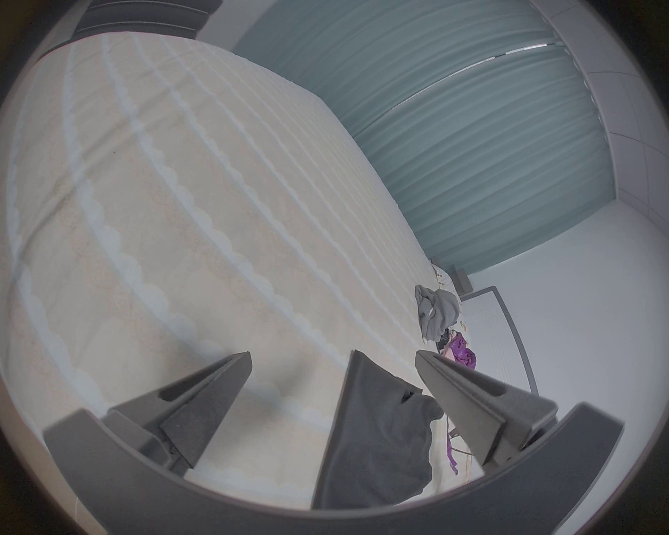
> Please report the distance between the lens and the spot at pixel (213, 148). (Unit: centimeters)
17.1 centimeters
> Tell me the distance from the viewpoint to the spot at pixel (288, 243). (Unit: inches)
8.6 inches
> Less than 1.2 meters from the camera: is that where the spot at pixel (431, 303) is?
Yes
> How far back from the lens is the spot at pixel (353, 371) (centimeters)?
20.8 centimeters
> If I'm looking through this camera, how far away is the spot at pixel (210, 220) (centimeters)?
14.7 centimeters
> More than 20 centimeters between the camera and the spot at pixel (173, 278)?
No
